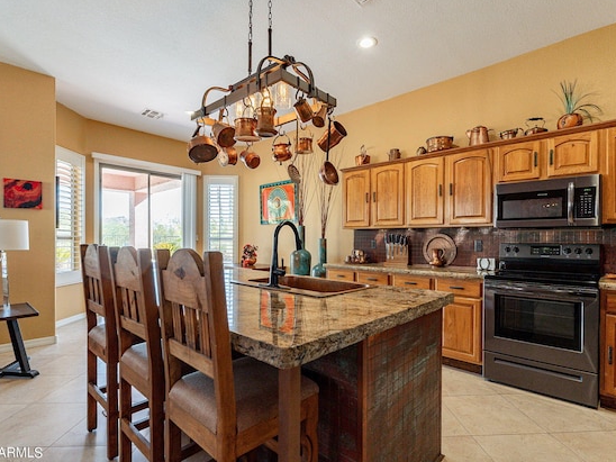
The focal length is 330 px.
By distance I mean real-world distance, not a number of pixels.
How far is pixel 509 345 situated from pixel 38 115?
510cm

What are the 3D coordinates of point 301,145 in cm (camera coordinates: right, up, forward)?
(-4, 61, 237)

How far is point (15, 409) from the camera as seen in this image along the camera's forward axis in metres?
2.39

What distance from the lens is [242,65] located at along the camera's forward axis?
3394 millimetres

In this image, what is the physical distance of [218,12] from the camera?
2.58 meters

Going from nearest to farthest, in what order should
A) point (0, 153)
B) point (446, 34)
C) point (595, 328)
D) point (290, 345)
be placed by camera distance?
point (290, 345) → point (595, 328) → point (446, 34) → point (0, 153)

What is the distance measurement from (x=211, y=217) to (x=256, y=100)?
4389mm

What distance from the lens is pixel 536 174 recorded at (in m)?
2.74

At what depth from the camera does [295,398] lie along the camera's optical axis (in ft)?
3.36

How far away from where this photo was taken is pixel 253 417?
109 centimetres

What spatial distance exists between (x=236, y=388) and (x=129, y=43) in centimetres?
315

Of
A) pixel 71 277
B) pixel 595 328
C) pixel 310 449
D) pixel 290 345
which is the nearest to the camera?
pixel 290 345

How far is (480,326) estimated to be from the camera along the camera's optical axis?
2.80m

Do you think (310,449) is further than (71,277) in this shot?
No

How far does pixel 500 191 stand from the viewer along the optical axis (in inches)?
114

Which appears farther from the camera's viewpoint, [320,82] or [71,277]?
[71,277]

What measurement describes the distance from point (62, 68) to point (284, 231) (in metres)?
3.28

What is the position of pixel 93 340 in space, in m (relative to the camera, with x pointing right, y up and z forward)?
(-1.25, -0.64, 1.99)

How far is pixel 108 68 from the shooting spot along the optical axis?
347 cm

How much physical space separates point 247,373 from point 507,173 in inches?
109

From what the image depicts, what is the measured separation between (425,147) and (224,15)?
2.35m

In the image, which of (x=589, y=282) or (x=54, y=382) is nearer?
(x=589, y=282)

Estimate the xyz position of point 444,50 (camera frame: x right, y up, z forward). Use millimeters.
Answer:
(1257, 1659, 3016)
